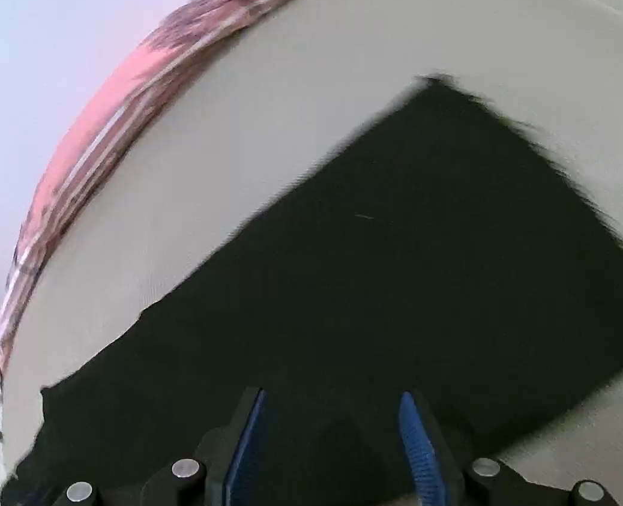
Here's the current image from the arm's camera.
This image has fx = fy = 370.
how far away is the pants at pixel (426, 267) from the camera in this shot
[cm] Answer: 15.9 centimeters or so.
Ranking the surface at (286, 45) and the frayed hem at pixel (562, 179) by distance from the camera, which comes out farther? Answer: The surface at (286, 45) is farther.
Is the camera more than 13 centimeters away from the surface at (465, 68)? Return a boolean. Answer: true
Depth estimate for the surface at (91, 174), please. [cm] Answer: Estimated at 47.3 centimeters.
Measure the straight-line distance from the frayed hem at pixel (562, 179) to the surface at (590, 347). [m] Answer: It comes to 0.074 meters.
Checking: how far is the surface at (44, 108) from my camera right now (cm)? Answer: Roughly 53.0 centimeters.
